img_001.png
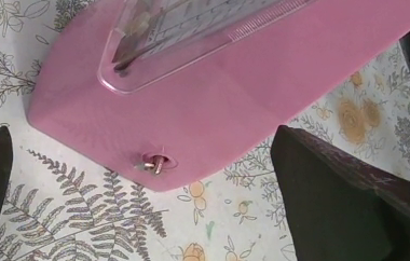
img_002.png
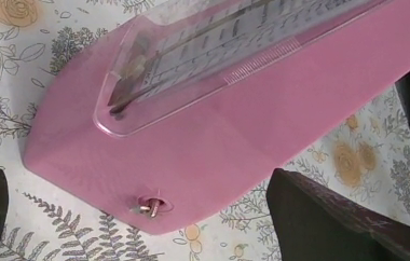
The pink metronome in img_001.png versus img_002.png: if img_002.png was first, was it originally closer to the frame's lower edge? yes
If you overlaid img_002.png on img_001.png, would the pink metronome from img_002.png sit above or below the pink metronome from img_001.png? below
